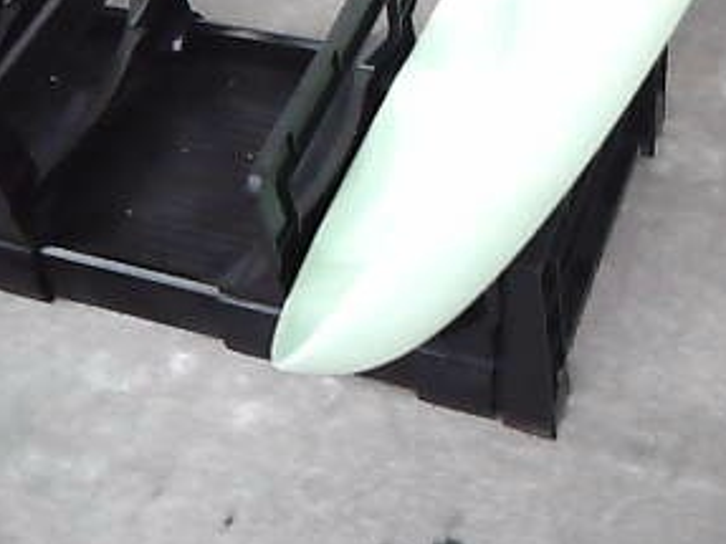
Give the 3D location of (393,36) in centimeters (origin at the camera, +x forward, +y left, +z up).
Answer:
(32.6, -0.9, 6.7)

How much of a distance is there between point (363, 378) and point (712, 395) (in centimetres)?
9.8

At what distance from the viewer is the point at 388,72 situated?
32.4 cm

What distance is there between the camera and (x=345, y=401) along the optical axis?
0.327m

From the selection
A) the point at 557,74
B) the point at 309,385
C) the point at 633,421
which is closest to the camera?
the point at 557,74

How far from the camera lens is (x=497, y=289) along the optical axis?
0.279 meters

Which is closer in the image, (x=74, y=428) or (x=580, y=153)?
(x=580, y=153)

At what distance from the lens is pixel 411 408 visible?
32.1 cm

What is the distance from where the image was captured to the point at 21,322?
1.223 ft

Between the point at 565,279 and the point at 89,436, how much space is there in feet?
0.492

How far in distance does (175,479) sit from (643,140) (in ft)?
0.565

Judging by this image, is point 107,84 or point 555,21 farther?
point 107,84

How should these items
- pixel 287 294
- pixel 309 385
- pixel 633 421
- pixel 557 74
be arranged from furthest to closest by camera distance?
pixel 309 385 > pixel 633 421 > pixel 287 294 > pixel 557 74

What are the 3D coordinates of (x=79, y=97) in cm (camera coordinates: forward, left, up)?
(40.5, 9.8, 6.0)

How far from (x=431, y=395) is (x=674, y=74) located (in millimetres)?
143

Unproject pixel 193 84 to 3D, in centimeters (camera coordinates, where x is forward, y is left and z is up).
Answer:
(41.7, 6.1, 6.7)

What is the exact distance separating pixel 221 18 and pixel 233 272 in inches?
6.01

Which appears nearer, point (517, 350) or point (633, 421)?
point (517, 350)

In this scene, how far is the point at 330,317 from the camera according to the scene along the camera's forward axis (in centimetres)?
24.7

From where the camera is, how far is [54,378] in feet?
1.173

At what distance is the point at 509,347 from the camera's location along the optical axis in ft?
0.941

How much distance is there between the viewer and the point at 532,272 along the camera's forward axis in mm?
268

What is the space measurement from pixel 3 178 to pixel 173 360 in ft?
0.252
